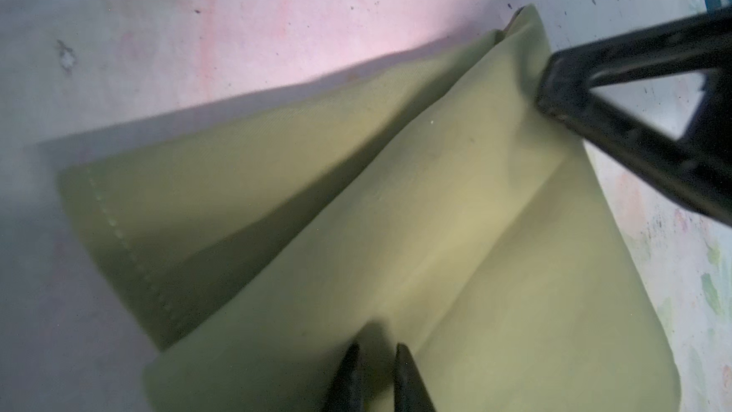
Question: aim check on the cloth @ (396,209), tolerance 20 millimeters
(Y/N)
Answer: N

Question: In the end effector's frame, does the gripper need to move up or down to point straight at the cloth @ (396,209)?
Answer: up

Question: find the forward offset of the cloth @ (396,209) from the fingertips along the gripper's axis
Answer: approximately 0.019 meters

